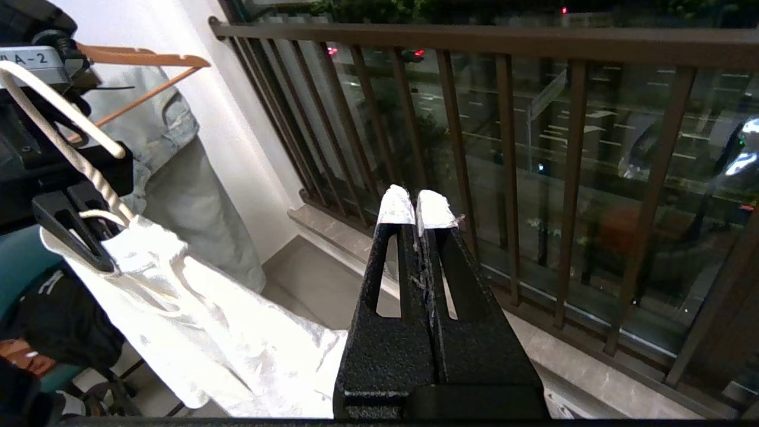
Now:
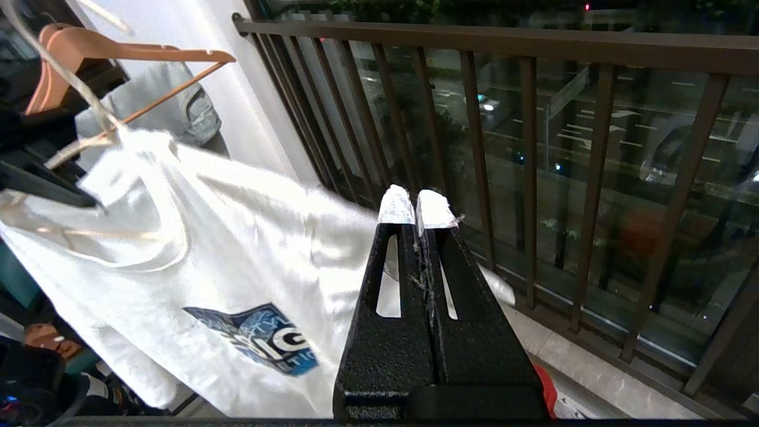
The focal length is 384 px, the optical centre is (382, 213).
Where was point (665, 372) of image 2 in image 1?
[647, 364]
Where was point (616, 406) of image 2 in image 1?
[601, 400]
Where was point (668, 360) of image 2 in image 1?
[650, 353]
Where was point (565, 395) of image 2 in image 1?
[552, 391]
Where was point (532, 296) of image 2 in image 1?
[517, 293]
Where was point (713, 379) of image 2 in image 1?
[692, 369]
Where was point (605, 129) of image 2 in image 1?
[579, 128]
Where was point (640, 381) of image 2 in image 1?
[623, 374]
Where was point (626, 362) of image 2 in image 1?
[609, 356]
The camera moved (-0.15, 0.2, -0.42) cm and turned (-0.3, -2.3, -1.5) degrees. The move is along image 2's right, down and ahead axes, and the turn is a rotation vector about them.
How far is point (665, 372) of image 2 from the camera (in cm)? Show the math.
In image 1: (647, 364)
Lens distortion: small
With the camera's turn undone = (647, 364) rotated by (0.3, 2.3, 1.5) degrees = (666, 373)
Parallax in x = 666 - 665 = 1 px, too small to triangulate
Depth: about 84.9 cm
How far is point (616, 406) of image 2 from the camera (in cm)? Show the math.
In image 1: (601, 400)
Lens distortion: small
With the camera's turn undone = (601, 400) rotated by (0.3, 2.3, 1.5) degrees = (616, 408)
Parallax in y = 408 - 406 = 2 px, too small to triangulate
Depth: about 86.6 cm
